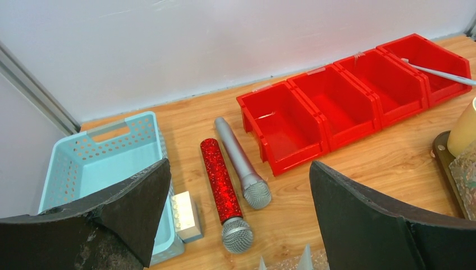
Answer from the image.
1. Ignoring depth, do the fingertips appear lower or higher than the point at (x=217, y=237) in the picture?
The fingertips are higher in the picture.
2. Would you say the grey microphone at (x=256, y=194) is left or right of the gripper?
Confirmed: right.
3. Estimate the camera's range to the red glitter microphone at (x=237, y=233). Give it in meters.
That's 0.368 m.
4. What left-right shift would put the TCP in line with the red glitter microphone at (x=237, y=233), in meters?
Roughly 0.007 m to the left for the red glitter microphone at (x=237, y=233).
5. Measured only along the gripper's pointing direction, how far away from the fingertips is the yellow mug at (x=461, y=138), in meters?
Roughly 0.171 m.
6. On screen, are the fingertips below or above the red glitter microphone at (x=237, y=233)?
In the photo, the fingertips are above the red glitter microphone at (x=237, y=233).
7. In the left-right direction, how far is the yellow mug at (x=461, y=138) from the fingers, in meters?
0.366 m to the right to line up with the yellow mug at (x=461, y=138).
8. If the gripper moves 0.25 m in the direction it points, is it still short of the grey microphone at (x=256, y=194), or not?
No
